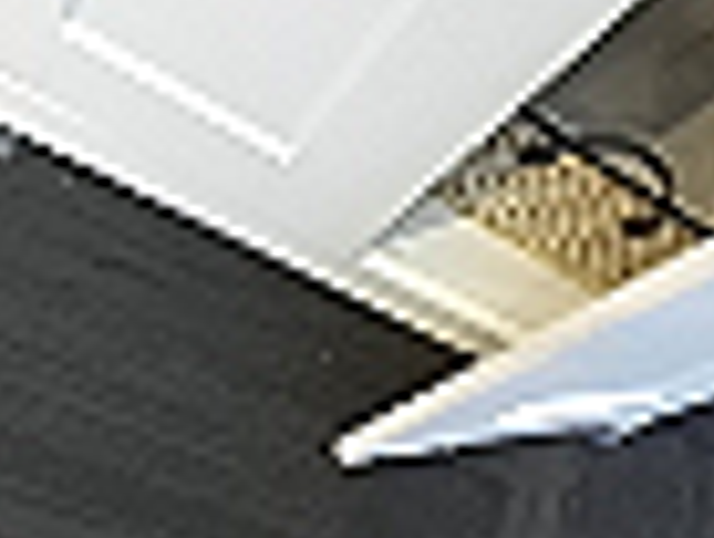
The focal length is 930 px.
Question: Is it the dark carpet seen at (15, 481) or the spot at pixel (450, 243) that's closer to the camera?
Answer: the dark carpet seen at (15, 481)

Question: Distance of the spot at pixel (263, 305) from the lens? Roughly is fine.
Answer: 94 centimeters

Question: Say the depth of the spot at pixel (160, 160). Roughly is fine.
Answer: 89 centimeters

Question: The spot at pixel (67, 191) from the dark carpet seen at (15, 481), distance? Roughly is fine.
Answer: 26 centimeters

Question: What is the depth value of the spot at pixel (46, 232)? Roughly is fine.
Answer: 88 centimeters

